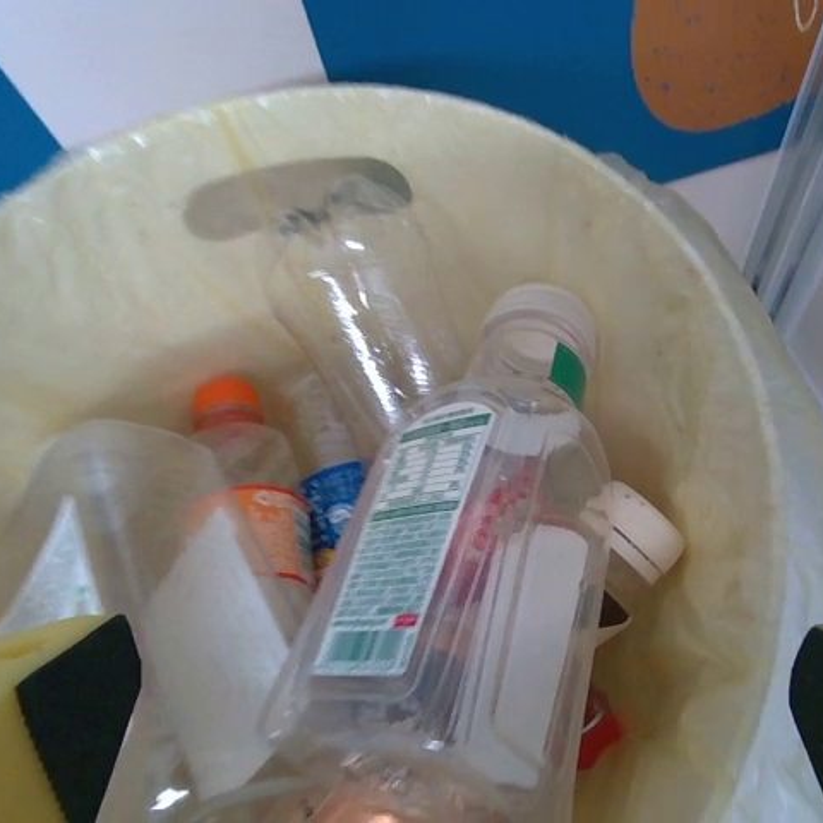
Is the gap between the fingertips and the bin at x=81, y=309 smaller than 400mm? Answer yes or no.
yes

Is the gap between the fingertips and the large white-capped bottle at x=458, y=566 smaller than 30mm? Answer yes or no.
no

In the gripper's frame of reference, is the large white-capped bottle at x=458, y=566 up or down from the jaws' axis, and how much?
down: 25mm

